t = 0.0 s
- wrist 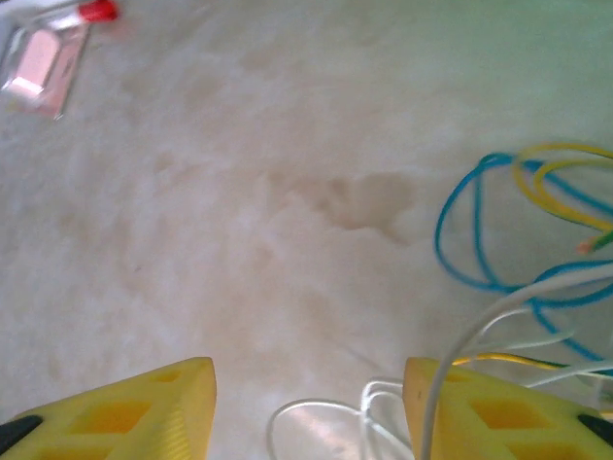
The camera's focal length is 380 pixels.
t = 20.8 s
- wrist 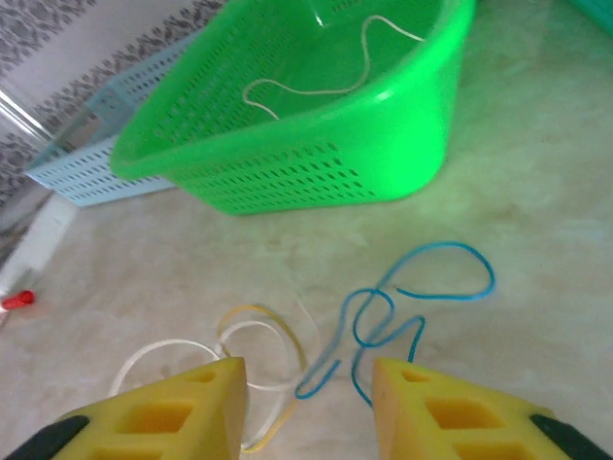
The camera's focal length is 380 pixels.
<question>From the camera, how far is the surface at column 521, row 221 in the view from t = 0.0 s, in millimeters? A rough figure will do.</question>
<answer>about 127 millimetres</answer>
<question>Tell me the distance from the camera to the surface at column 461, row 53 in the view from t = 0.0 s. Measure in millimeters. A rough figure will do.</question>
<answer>about 149 millimetres</answer>
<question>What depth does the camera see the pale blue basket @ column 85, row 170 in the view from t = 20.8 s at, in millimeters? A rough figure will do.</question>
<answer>about 443 millimetres</answer>
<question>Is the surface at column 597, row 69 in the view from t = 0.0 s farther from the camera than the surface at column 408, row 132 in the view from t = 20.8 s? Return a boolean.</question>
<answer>false</answer>
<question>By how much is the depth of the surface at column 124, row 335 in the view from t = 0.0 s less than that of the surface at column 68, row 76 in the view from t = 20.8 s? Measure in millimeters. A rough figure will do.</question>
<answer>420 millimetres</answer>
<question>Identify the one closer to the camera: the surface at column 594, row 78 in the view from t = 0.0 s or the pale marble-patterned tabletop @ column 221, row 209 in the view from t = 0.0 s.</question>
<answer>the surface at column 594, row 78 in the view from t = 0.0 s</answer>
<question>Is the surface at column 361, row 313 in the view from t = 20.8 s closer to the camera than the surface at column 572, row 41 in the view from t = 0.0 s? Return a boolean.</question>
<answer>false</answer>
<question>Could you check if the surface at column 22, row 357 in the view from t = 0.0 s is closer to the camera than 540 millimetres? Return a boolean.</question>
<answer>true</answer>
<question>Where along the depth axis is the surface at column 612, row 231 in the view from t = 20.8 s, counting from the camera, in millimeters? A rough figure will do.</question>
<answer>about 168 millimetres</answer>
